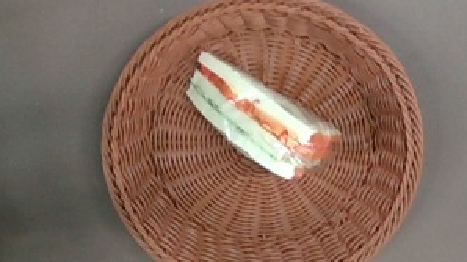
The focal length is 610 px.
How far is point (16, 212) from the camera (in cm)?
63.0
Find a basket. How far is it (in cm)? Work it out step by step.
Location: (148, 190)
Endpoints: (102, 145), (422, 145)
Span in the image = 422 - 102 = 320 px
Real span: about 29.4 cm
Distance from the camera = focal length * real span / span in the image = 610 * 29.4 / 320 = 56.0 cm
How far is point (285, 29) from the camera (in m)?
0.57
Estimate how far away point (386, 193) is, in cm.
58.9
